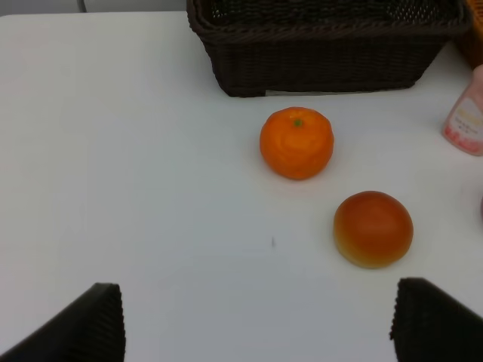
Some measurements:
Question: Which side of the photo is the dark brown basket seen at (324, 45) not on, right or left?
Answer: left

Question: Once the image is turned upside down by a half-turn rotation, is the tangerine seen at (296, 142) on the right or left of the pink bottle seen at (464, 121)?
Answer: right

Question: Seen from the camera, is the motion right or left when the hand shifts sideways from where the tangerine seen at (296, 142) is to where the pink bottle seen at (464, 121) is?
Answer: right

